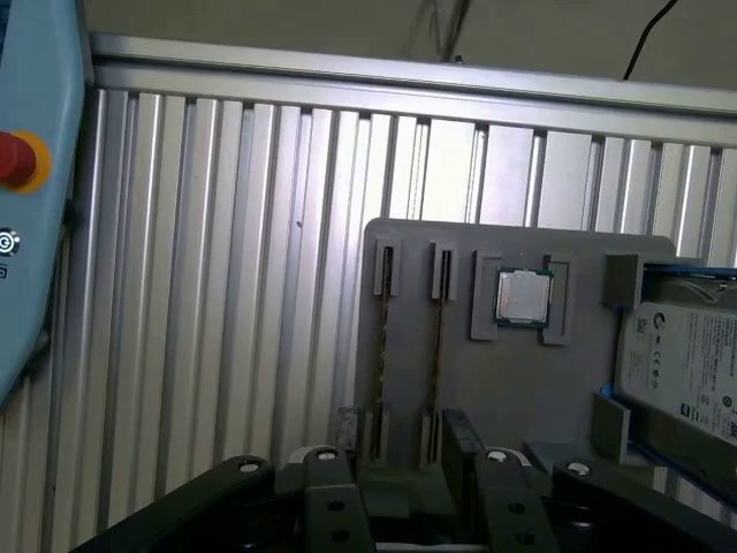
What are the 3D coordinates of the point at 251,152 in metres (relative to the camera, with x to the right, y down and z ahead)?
(-0.080, -0.087, 0.309)

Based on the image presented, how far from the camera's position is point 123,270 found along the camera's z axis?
31.6 cm

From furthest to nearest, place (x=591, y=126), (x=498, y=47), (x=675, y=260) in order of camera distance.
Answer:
(x=498, y=47) > (x=591, y=126) > (x=675, y=260)

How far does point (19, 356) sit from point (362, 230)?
0.757 feet

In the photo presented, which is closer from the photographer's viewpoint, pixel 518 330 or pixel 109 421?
pixel 518 330

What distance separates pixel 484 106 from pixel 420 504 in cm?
27.1

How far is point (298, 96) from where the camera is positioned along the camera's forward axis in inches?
12.06

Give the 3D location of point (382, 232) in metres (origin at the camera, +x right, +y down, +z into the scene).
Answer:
(0.009, -0.032, 0.300)

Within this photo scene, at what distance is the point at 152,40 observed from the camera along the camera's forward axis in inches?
12.04

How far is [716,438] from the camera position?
21.0 cm

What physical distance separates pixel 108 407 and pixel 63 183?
0.155m

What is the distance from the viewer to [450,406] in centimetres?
30.5

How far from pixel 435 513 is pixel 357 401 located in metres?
0.088

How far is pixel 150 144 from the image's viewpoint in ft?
1.016

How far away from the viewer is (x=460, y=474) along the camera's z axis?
0.120 meters

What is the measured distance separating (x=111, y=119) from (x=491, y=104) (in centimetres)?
25.9

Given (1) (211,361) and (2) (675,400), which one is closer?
(2) (675,400)

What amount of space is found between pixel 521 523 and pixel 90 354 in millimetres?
323

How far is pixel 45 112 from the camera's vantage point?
270 millimetres

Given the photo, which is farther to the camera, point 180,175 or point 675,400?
point 180,175

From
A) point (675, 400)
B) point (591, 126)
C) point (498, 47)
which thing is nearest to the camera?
point (675, 400)

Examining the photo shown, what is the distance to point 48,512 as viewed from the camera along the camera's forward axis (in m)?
0.325

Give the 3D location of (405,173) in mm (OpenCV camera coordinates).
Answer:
(25, -73, 307)
